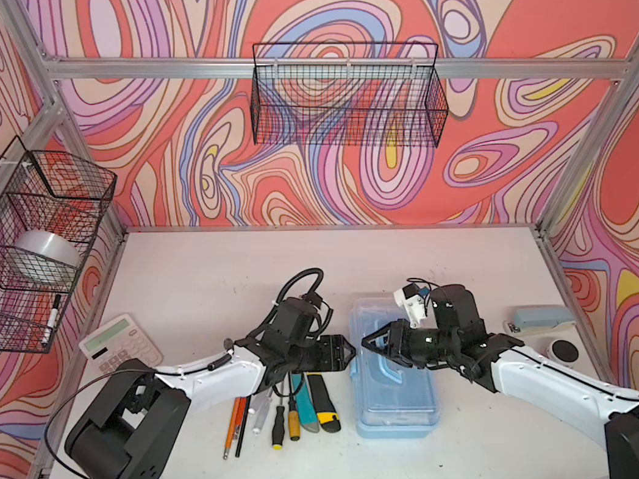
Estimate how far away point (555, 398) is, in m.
0.541
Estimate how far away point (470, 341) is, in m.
0.695
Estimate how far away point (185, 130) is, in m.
1.056
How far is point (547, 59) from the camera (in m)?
0.938
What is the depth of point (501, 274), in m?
1.138
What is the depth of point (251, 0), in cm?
85.4
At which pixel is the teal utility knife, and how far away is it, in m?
(308, 415), 0.898 m
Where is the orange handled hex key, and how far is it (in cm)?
(234, 417), 89.0 cm
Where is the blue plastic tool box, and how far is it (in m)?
(393, 399), 0.833 m
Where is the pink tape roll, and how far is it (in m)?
(565, 353), 0.932 m
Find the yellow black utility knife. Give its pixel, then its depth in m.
(328, 417), 0.878 m
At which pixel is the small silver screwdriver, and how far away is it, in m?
(257, 404), 0.912 m
